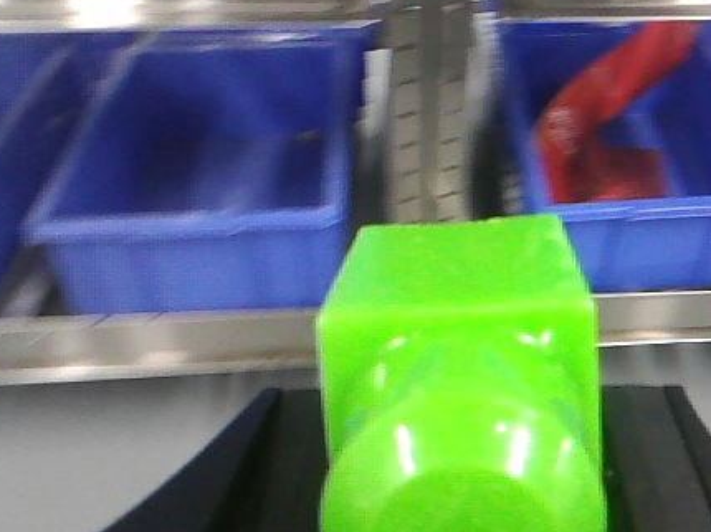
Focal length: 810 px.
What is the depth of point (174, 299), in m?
0.981
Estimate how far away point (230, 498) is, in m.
0.089
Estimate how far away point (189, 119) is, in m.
1.316
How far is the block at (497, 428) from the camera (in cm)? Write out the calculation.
Real span ≈ 3.3 cm
Endpoints: (327, 430), (601, 428)
Span in pixels = √((601 - 327)² + (430 - 428)²) = 274 px
Depth = focal length · real span / span in pixels = 810 · 3.3 / 274 = 9.8 cm
